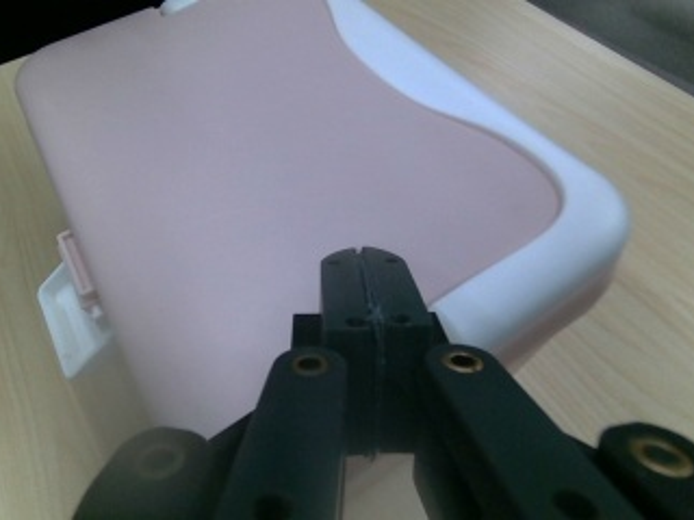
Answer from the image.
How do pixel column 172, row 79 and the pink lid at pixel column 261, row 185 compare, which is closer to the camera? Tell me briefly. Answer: The pink lid at pixel column 261, row 185, I think.
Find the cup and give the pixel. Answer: No cup in view, so I can't say.
